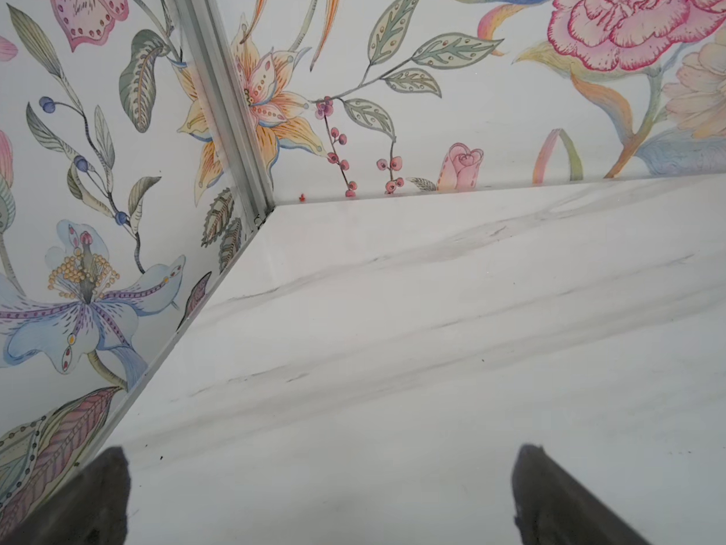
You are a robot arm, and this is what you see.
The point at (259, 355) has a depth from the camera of 0.299 m.
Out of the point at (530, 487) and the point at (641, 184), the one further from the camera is the point at (641, 184).
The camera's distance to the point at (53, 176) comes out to 0.290 m.
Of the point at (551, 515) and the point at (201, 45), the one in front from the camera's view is the point at (551, 515).
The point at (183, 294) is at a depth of 0.431 m.
